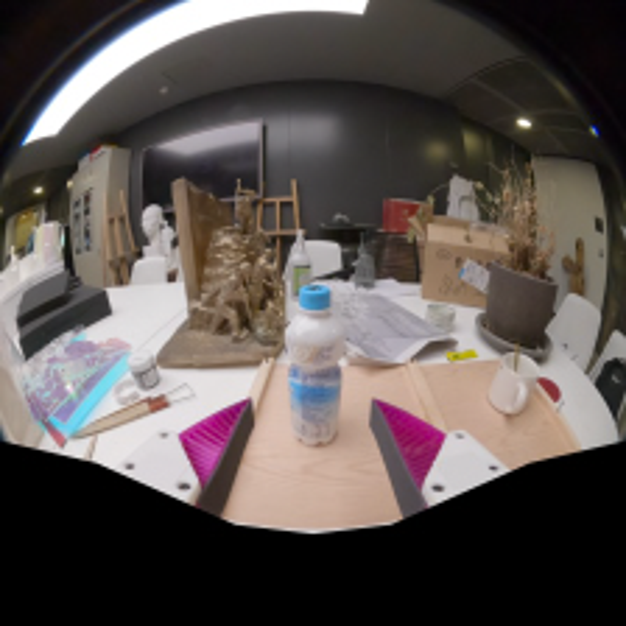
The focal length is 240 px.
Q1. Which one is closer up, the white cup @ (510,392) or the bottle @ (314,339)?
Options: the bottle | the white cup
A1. the bottle

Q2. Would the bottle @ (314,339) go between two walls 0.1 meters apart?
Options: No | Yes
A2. Yes

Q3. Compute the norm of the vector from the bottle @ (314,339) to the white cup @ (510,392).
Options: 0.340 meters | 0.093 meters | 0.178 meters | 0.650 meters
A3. 0.340 meters

